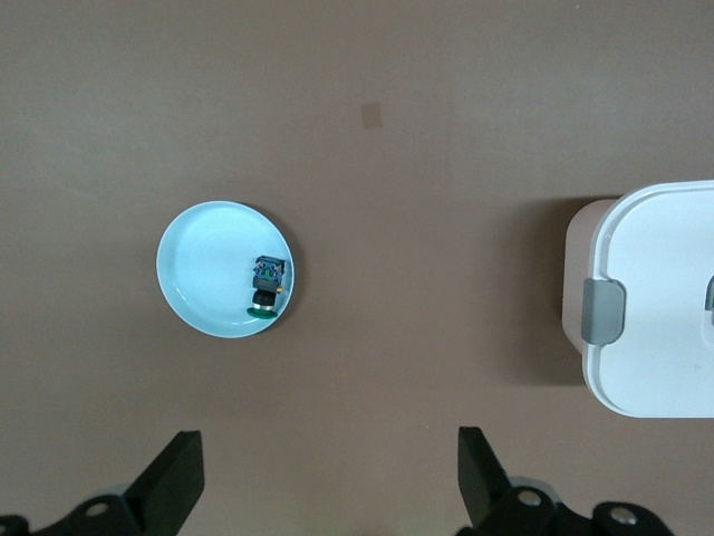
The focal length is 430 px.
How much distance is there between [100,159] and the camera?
0.57 m

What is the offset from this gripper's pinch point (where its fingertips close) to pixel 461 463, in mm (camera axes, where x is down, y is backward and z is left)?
(2, 20, -44)

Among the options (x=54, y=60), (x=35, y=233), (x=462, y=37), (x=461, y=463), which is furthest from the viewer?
(x=35, y=233)

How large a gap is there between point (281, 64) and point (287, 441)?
0.52 metres

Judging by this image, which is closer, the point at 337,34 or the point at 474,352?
the point at 337,34

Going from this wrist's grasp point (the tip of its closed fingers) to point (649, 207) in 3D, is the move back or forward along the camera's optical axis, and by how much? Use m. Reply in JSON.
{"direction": "forward", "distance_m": 0.222}

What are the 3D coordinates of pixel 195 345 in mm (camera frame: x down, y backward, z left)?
(104, -615, 235)

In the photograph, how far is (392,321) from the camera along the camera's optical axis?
23.19 inches

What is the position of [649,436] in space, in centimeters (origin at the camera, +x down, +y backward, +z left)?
(22.8, -60.0, -40.5)

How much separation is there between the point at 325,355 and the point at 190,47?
0.43m

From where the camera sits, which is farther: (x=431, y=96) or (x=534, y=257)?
(x=534, y=257)

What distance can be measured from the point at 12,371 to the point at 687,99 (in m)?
0.98

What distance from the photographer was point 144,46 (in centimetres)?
53.2

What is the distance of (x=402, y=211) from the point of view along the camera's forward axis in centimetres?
55.6

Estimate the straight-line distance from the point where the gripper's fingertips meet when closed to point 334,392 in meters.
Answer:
0.47

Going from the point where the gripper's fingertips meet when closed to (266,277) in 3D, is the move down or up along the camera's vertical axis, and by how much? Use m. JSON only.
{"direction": "up", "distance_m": 0.056}

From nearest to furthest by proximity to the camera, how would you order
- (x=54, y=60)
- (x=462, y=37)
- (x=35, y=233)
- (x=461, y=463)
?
(x=461, y=463) → (x=462, y=37) → (x=54, y=60) → (x=35, y=233)

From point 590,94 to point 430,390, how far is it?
1.406 ft

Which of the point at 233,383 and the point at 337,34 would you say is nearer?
the point at 337,34

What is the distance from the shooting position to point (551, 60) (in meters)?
0.51

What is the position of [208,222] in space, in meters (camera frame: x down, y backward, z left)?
(-0.066, -0.572, 0.202)

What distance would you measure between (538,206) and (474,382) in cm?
25.2

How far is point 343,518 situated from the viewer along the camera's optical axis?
663 mm

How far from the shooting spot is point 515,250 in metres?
0.56

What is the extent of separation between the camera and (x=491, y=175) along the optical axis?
540mm

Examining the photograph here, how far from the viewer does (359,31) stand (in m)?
0.51

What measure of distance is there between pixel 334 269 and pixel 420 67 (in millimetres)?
272
